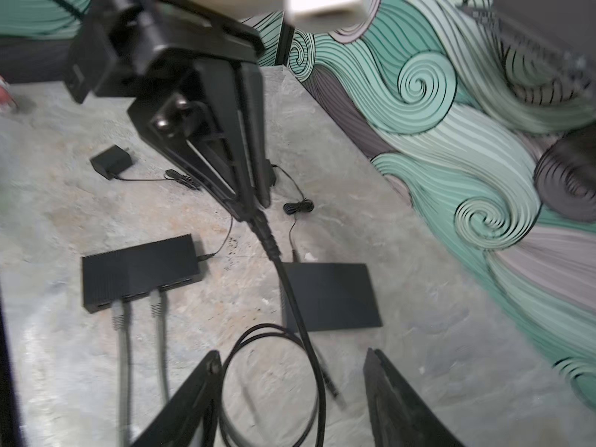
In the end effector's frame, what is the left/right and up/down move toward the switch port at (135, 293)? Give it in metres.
left 0.207 metres and down 0.145 metres

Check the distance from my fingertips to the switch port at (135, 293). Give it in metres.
0.321 metres

